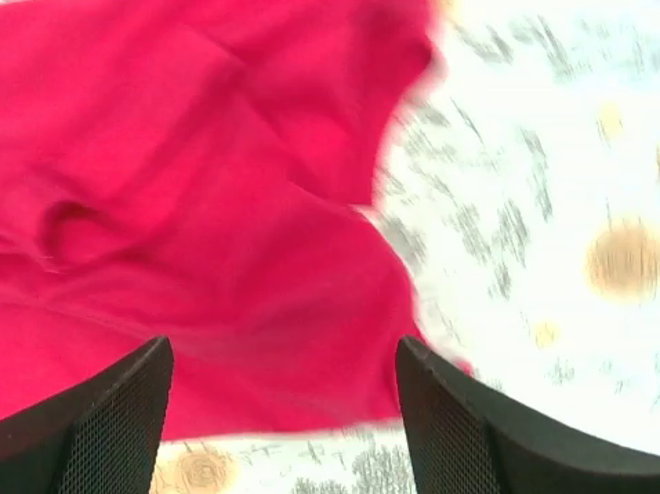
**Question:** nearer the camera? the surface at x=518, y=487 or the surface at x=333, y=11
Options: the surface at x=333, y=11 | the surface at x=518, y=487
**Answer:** the surface at x=518, y=487

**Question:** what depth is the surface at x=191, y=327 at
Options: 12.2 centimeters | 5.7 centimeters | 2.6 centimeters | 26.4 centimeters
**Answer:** 26.4 centimeters

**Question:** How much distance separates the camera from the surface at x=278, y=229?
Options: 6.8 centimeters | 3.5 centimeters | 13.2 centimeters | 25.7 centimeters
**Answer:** 25.7 centimeters

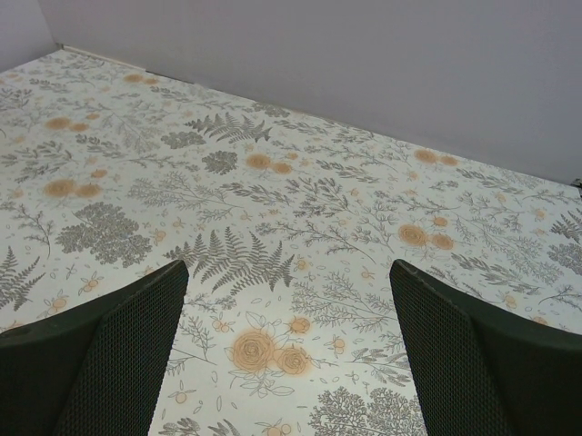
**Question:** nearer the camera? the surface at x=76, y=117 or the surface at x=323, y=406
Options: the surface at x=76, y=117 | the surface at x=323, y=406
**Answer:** the surface at x=323, y=406

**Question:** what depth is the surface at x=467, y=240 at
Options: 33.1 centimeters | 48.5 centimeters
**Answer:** 48.5 centimeters

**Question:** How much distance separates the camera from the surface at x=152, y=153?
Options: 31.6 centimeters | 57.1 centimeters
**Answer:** 57.1 centimeters

